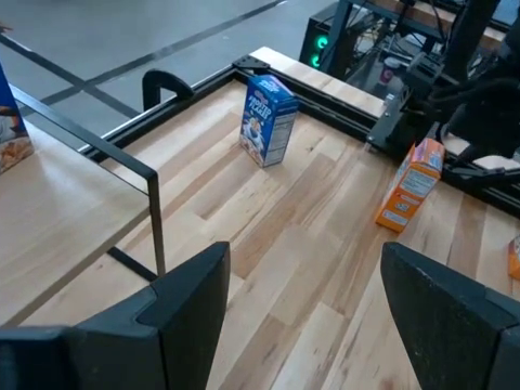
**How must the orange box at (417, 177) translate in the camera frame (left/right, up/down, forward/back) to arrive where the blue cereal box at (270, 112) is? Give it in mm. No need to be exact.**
Left by 193 millimetres, then up by 95 millimetres, then forward by 45 millimetres

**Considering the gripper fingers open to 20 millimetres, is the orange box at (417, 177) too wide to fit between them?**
Yes

